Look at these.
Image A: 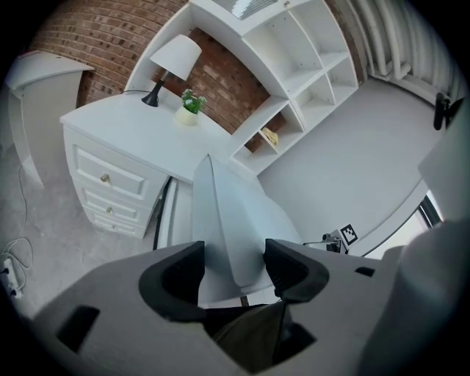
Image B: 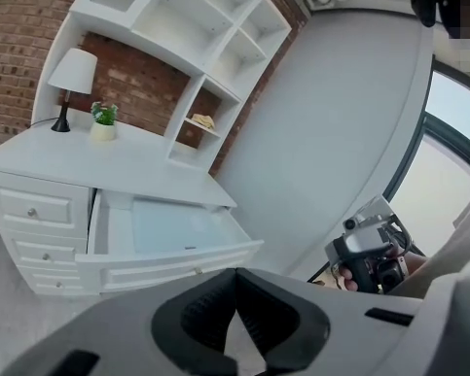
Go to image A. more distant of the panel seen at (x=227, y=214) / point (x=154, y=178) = Point (x=154, y=178)
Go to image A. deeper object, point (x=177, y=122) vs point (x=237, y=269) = Point (x=177, y=122)
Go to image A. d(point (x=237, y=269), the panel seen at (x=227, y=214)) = 50 millimeters
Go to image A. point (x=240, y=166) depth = 746 millimeters
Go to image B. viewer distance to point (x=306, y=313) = 47 millimeters
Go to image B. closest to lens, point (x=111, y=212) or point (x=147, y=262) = Point (x=147, y=262)
